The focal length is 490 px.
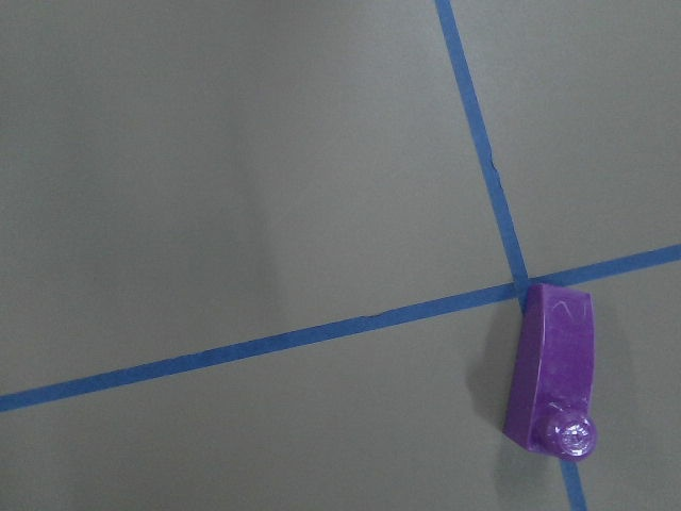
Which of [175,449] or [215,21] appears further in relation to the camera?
[215,21]

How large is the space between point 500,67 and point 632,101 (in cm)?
9.0

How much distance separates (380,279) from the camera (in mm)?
317

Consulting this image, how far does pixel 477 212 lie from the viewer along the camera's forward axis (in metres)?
0.321

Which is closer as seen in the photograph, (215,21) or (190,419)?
(190,419)

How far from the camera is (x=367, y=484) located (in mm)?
304

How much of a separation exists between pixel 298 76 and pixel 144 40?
0.355 feet

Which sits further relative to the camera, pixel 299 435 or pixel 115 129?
pixel 115 129

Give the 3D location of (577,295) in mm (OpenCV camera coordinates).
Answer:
(139, 22, 291)

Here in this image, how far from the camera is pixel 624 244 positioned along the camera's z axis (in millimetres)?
318

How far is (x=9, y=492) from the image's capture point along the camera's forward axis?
307 millimetres

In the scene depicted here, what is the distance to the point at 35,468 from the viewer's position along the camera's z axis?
308 mm

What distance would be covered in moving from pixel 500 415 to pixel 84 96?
34.2 centimetres

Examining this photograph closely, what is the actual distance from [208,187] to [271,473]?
185mm

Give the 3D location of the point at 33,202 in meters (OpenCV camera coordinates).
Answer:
(-0.203, -0.037, 0.325)

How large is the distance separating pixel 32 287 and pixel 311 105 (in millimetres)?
217

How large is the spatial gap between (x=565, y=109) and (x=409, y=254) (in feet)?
0.469

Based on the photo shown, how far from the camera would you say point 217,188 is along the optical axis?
325 mm

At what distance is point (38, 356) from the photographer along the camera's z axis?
0.315 m

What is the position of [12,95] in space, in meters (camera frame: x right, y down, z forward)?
(-0.222, -0.110, 0.333)

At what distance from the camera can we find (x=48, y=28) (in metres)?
0.338
